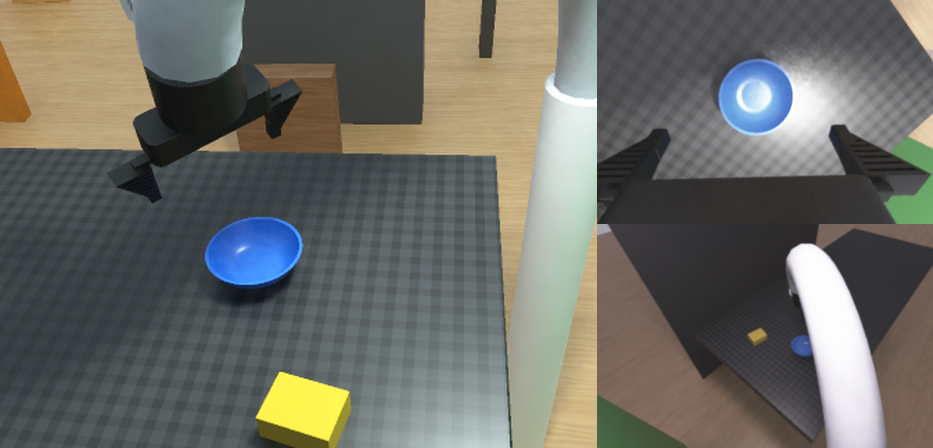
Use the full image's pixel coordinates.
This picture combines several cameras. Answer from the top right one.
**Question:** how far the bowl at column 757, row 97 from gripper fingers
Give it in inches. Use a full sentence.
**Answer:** The Euclidean distance from the gripper fingertips to the bowl at column 757, row 97 is 5.1 in.

